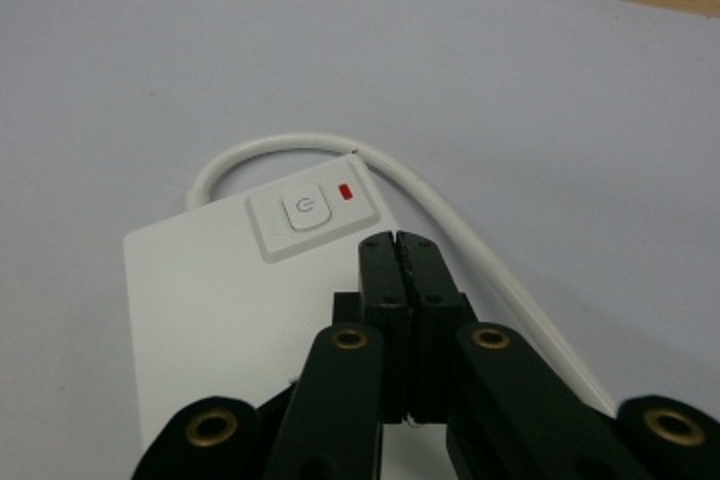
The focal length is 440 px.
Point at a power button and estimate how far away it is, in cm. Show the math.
Pixel: (307, 207)
Opposite edges: (286, 213), (324, 199)
Size in the image = sqrt((324 - 286)**2 + (213 - 199)**2) = 40 px
Physical size ~ 1.3 cm
Distance from the camera = focal length * physical size / size in the image = 440 * 1.3 / 40 = 14.3 cm
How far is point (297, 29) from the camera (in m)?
0.25
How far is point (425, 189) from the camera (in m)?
0.16
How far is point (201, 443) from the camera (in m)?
0.05
